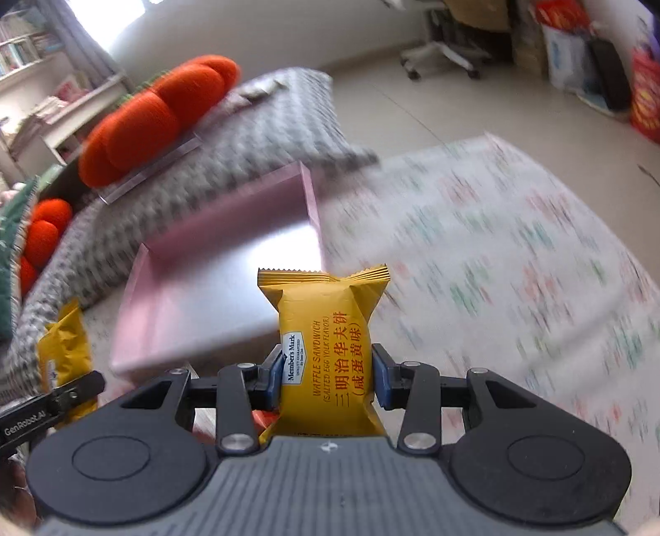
Depth of the spot at pixel <383, 82> from the viewer in inches? Round it. Tell me briefly. Answer: That's 58 inches.
The spot at pixel <140, 71> nearer to the lens than the spot at pixel <445, 322>? Answer yes or no. Answer: no
At what distance from the camera does the spot at pixel <147, 69> appear in inches? Round it. Tell me briefly. Answer: 58 inches.
Depth estimate for the spot at pixel <548, 242>, please. Answer in inches. Round it. Tell me briefly. Answer: Somewhere near 9 inches.
Estimate how far from the lens the spot at pixel <152, 398> is. Answer in inches. Round it. Tell me briefly. Answer: Roughly 3 inches from the viewpoint.
The spot at pixel <548, 242> and the spot at pixel <152, 398>: distance in inches? Round it. Tell me briefly. Answer: Approximately 12 inches.
